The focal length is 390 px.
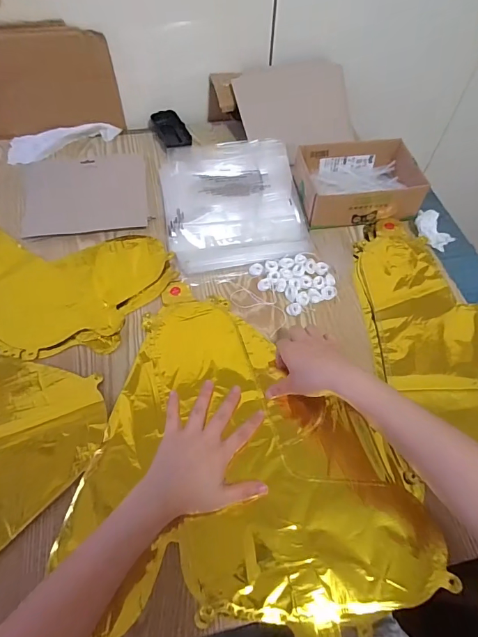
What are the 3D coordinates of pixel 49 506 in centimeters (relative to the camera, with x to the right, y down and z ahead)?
(-20.1, 19.9, 41.3)

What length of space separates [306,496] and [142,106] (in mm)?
727

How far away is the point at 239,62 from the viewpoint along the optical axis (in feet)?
2.386

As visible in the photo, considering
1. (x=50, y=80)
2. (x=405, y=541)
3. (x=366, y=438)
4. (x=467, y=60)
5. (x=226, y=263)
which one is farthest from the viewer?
(x=467, y=60)

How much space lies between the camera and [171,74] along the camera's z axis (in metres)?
0.720

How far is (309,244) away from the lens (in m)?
0.618

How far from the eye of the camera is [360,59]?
832 mm

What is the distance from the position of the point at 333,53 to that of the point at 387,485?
2.589 feet

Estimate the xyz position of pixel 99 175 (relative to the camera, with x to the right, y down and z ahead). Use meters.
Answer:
(-0.242, -0.246, 0.674)

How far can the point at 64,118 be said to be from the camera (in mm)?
747

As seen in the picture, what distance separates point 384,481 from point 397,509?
0.029 m

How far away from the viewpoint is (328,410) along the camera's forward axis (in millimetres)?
480

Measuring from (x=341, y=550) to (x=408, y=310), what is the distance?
32.7 cm

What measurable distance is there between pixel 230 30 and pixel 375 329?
584 millimetres

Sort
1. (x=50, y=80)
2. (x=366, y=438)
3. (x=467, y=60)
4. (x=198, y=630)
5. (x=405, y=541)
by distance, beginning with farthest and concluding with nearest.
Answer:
(x=467, y=60)
(x=50, y=80)
(x=366, y=438)
(x=405, y=541)
(x=198, y=630)

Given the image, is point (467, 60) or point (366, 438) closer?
point (366, 438)

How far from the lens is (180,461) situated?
0.410 metres

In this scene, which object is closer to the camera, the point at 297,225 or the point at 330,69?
the point at 297,225

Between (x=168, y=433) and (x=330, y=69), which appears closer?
(x=168, y=433)

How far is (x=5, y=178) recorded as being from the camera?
68.3 cm

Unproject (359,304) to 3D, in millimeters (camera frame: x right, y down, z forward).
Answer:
(175, -21, 566)

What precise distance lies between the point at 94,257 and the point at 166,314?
0.159 metres

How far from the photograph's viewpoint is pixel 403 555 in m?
0.396
